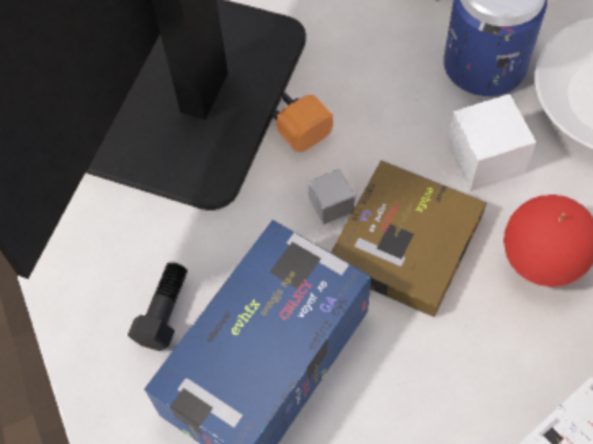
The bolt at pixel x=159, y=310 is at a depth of 29.1 inches.
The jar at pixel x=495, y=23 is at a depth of 30.2 inches.
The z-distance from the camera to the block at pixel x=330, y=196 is 30.6 inches.
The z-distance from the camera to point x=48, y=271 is 31.0 inches.
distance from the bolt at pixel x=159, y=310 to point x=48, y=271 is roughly 4.5 inches
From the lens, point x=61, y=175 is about 25.8 inches away.
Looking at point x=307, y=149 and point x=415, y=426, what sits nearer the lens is point x=415, y=426.
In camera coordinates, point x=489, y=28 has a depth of 30.4 inches.
